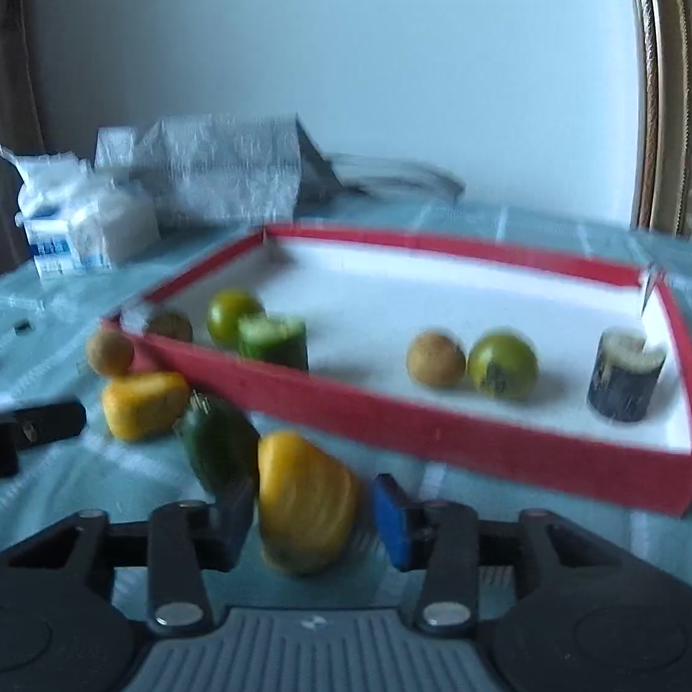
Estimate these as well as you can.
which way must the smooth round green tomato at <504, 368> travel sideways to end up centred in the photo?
left
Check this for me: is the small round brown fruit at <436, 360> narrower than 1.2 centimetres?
no
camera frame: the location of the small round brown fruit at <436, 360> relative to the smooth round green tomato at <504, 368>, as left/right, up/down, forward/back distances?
2.8 centimetres left; 0.4 centimetres up; 1.5 centimetres forward
